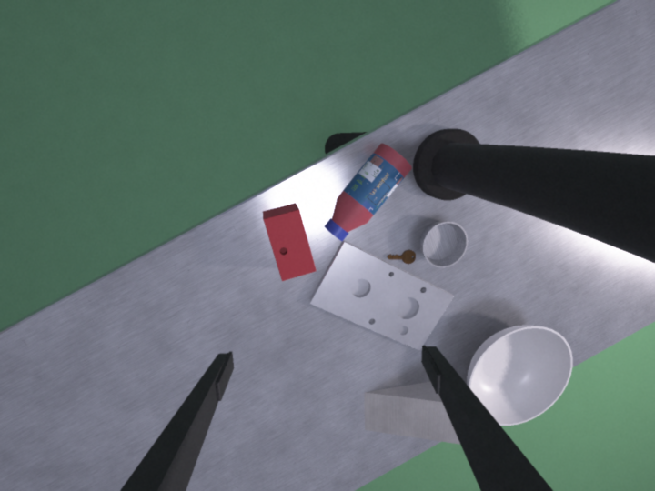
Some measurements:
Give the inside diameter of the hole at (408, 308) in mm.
34 mm
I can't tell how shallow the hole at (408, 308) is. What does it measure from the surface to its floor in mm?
6 mm
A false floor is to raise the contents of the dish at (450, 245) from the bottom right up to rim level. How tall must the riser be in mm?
17 mm
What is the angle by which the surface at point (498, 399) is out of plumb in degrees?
46°
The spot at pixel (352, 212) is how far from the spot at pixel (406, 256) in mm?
124 mm
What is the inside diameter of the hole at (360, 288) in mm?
28 mm
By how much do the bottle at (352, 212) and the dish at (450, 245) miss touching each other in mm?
76 mm
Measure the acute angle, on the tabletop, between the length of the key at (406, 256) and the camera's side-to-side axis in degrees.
5°
